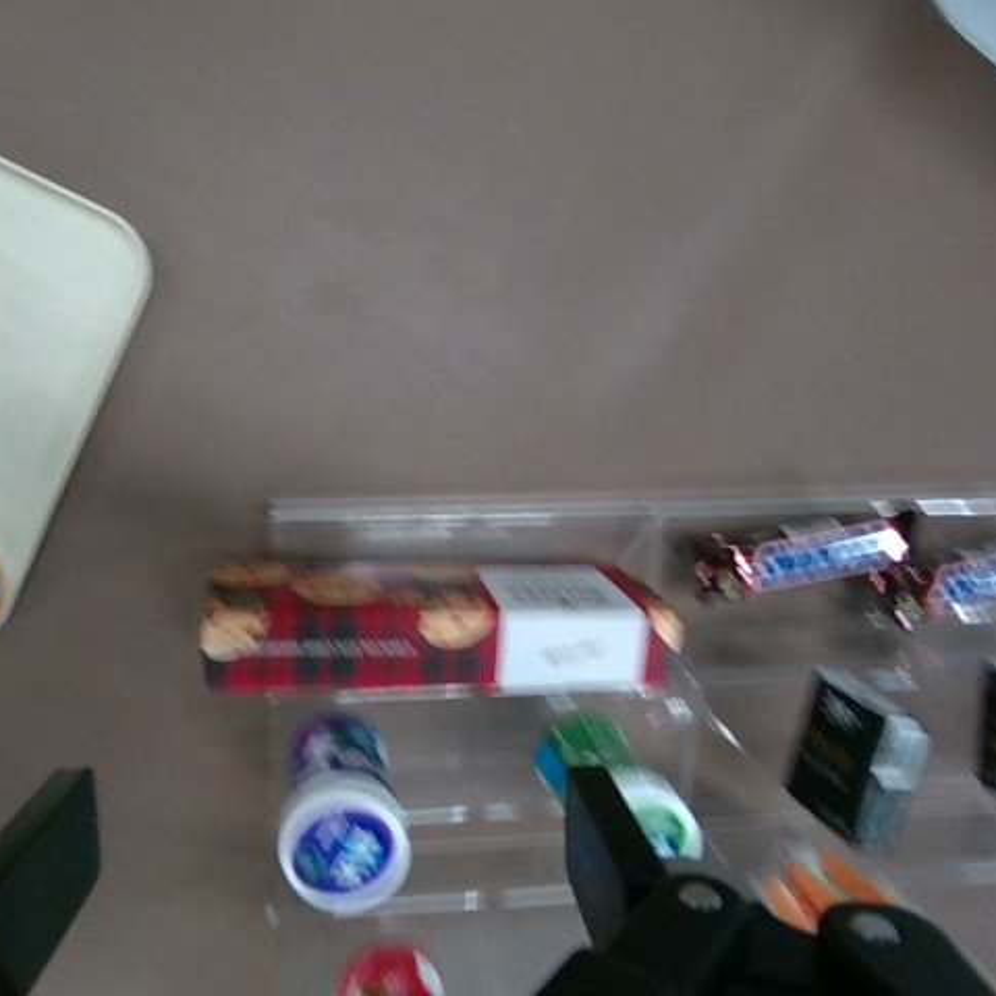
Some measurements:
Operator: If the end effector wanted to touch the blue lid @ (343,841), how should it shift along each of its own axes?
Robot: Left: 0.010 metres, down: 0.113 metres, forward: 0.166 metres
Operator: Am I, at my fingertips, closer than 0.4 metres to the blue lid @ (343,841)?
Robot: Yes
